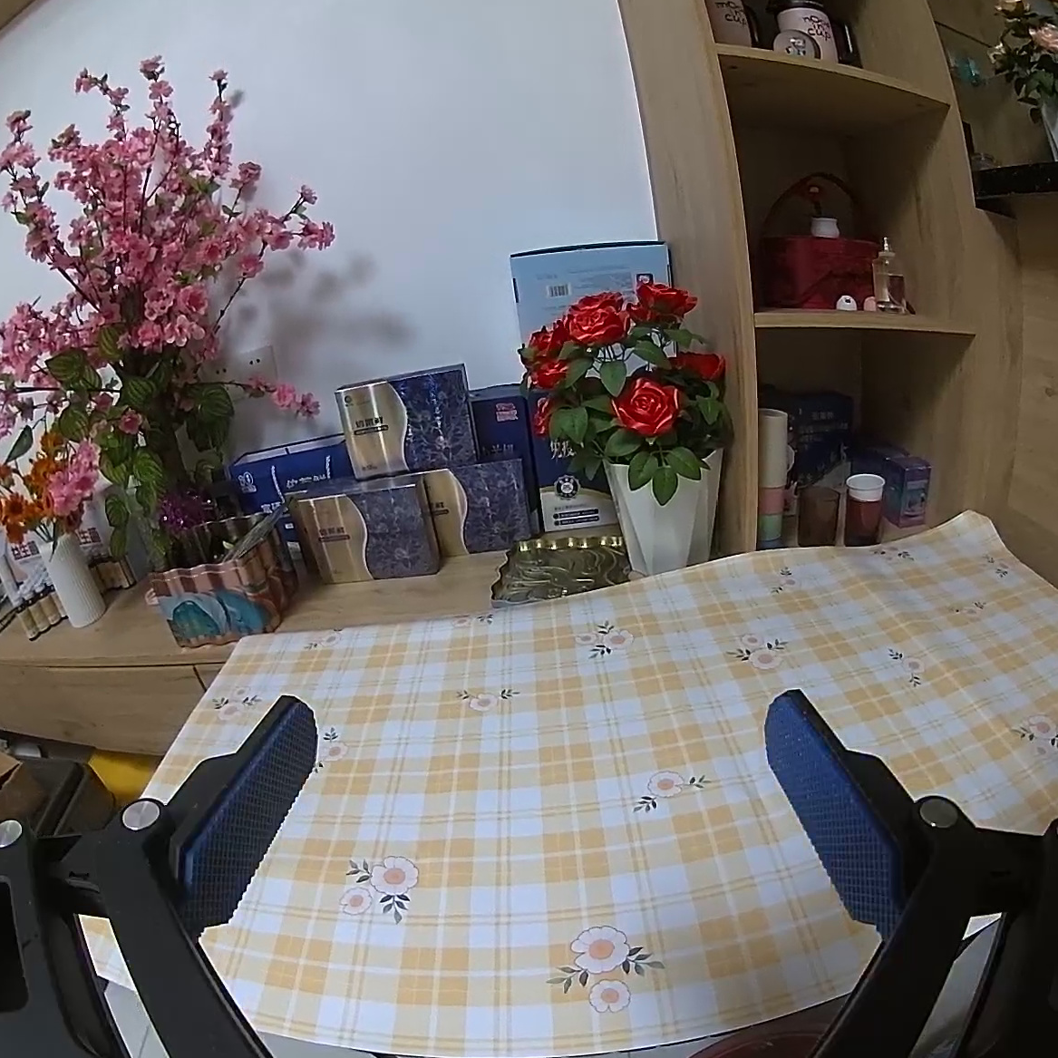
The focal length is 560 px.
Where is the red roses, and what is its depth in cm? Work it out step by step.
Location: (632, 388)
Opposite edges: (617, 398), (676, 417)
Size in pixels = √((676 - 617)² + (417 - 398)²) = 62 px
Actual size ≈ 7.3 cm
Depth = focal length × actual size / size in pixels = 560 × 7.3 / 62 = 65.9 cm
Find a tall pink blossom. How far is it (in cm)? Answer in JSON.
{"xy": [124, 243], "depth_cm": 58.1}
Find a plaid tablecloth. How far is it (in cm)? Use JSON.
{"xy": [632, 651], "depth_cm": 62.1}
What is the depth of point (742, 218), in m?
0.572
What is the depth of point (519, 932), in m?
0.323
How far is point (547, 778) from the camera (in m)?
0.464
